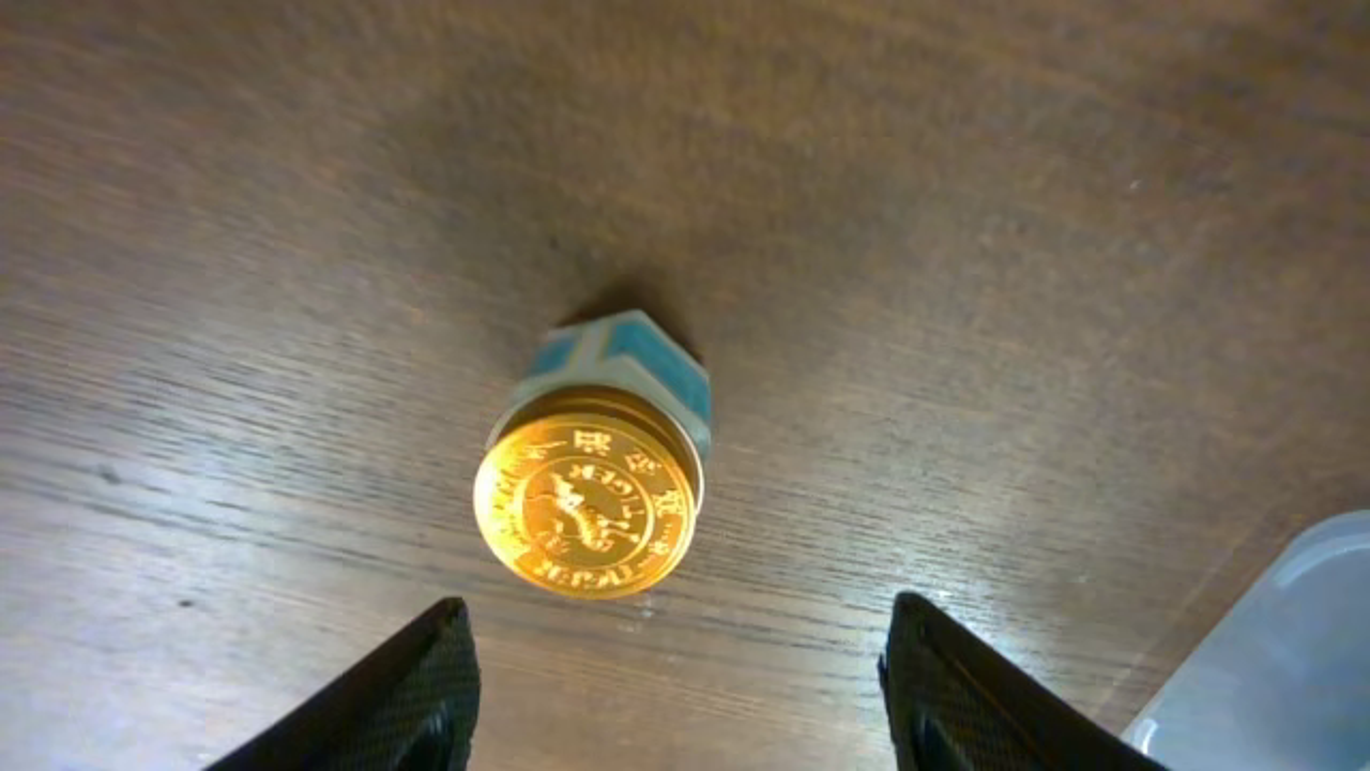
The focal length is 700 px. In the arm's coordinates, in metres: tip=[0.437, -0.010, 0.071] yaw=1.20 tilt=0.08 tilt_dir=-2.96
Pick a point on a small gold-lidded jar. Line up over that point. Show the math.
Small gold-lidded jar: at (591, 467)
Where the gripper would land: (687, 525)
Gap right in the picture ≈ -0.016 m
Gap up in the picture ≈ 0.011 m
Picture right, in the arm's axes = (cos(yaw), sin(yaw)) = (cos(1.20), sin(1.20)) = (0.362, 0.932)
Picture up, in the arm's axes = (-sin(yaw), cos(yaw)) = (-0.932, 0.362)
Move = gap right × picture right + gap up × picture up = -0.016 × (0.362, 0.932) + 0.011 × (-0.932, 0.362) = (-0.016, -0.011) m
Goal = tip + move = (0.437, -0.010) + (-0.016, -0.011) = (0.421, -0.021) m
Distance to move = √((-0.016)² + (-0.011)²) = 0.019 m
Already lined up (within 0.02 m)? 0.019 < 0.02, so yes
